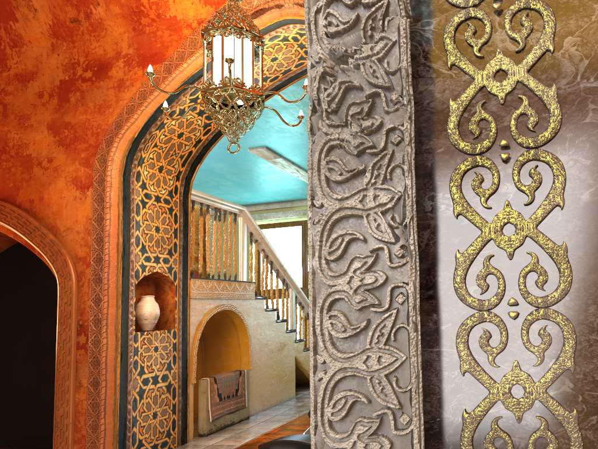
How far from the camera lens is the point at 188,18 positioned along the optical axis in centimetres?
564

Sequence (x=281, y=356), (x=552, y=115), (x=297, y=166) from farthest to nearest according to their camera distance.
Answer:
(x=297, y=166) > (x=281, y=356) > (x=552, y=115)

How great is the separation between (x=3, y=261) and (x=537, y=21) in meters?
7.67

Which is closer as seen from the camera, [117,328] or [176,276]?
[117,328]

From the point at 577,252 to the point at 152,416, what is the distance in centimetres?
569

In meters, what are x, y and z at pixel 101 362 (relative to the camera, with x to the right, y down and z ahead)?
(-1.87, 1.37, 5.41)

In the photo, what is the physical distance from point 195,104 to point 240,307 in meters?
3.87

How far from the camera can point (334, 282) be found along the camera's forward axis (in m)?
1.05

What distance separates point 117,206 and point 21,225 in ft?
3.81

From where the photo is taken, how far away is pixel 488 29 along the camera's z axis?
1090 mm

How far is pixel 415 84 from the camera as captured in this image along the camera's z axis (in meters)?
1.15

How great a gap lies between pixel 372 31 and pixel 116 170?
16.6 ft

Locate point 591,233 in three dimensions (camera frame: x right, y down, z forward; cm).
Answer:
(60, 1, 93)

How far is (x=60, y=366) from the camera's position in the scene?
5.68 m

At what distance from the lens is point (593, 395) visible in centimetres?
88

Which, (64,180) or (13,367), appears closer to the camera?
(64,180)

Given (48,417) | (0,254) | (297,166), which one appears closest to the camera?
(48,417)

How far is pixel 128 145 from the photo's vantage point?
583 cm

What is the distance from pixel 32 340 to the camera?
277 inches

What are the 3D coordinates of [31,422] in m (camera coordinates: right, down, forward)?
(-3.13, 2.43, 6.86)

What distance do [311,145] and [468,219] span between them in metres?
0.38

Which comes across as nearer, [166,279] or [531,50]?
[531,50]

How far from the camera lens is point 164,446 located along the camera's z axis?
5.93 meters
